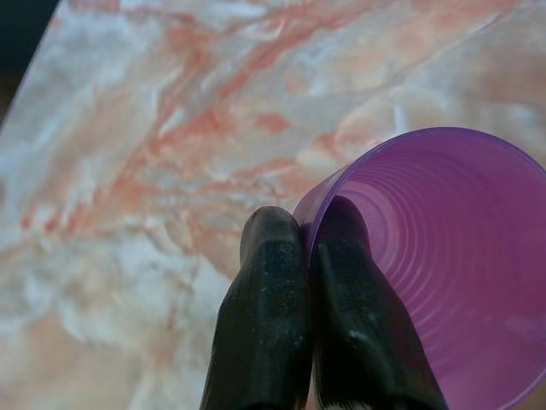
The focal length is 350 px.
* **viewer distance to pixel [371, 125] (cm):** 24.4
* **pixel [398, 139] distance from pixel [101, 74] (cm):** 33.9
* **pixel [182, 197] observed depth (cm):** 24.5
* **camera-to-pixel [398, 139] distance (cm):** 8.5
